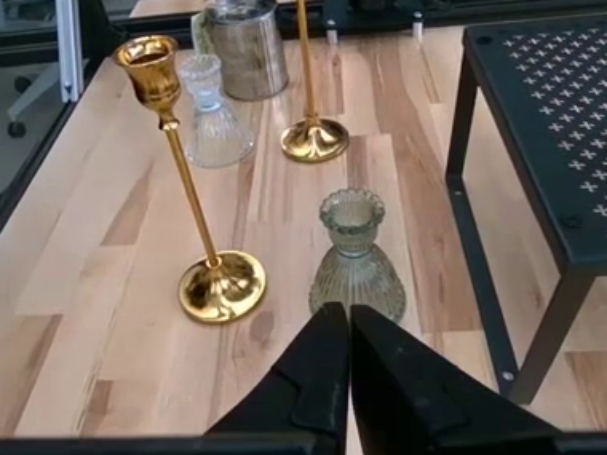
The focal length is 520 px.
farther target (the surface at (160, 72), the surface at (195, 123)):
the surface at (195, 123)
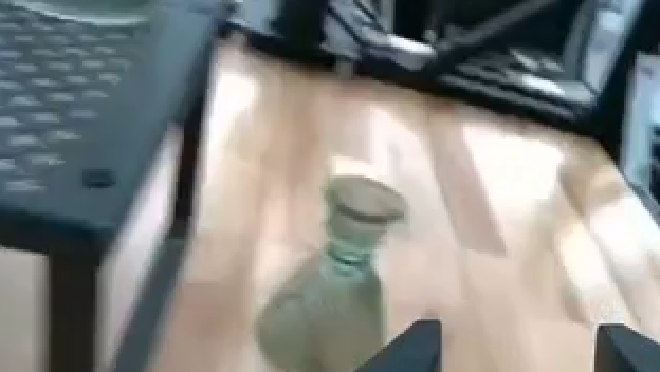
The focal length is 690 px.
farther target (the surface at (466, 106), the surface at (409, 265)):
the surface at (466, 106)
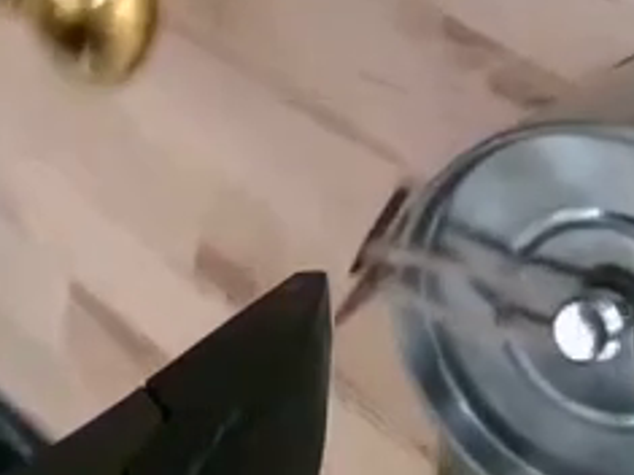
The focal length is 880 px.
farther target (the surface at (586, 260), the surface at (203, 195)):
the surface at (203, 195)
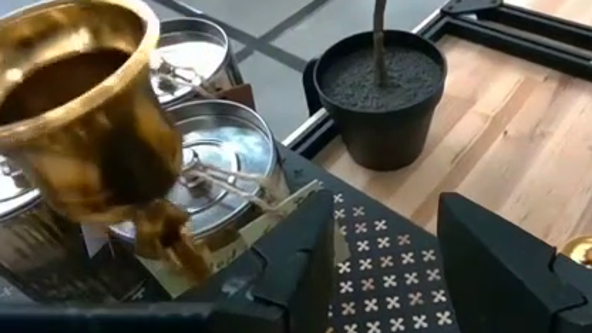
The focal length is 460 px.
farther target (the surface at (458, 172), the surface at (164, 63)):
the surface at (458, 172)
